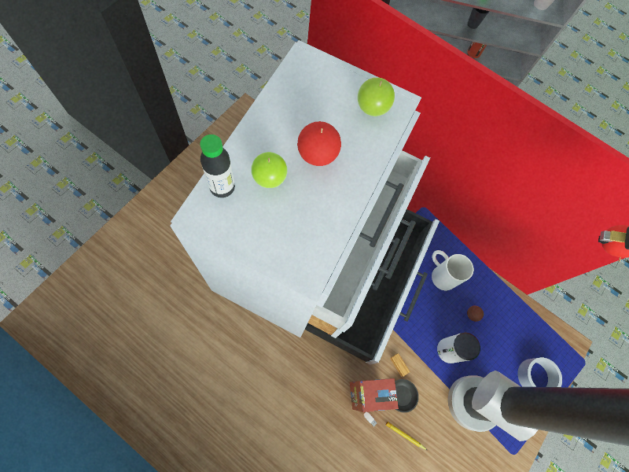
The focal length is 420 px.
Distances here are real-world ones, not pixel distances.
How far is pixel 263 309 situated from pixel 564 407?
0.620m

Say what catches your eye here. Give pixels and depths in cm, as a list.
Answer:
- mug (454,267): 119.0 cm
- box (373,395): 95.0 cm
- pen (405,435): 104.7 cm

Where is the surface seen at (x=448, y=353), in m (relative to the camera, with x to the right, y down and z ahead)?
(0.336, 0.295, 1.061)

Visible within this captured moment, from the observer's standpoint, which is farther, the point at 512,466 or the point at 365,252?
the point at 512,466

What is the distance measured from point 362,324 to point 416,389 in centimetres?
20.8

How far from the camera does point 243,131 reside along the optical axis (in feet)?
2.493

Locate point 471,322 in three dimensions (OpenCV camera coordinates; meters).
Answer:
(0.433, 0.240, 1.167)

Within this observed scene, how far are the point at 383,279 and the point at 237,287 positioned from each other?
44.7cm

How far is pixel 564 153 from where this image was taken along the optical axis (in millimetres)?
1196

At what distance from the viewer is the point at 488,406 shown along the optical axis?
0.890 m

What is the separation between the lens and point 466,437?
1066 millimetres

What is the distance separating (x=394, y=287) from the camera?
1.165 metres

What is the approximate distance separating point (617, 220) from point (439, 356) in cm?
69.0

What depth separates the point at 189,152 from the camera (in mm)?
1273

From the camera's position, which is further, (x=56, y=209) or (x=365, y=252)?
(x=56, y=209)

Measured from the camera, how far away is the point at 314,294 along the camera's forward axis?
0.669m

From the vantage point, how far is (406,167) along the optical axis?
984 millimetres

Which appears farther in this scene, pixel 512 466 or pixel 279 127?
pixel 512 466
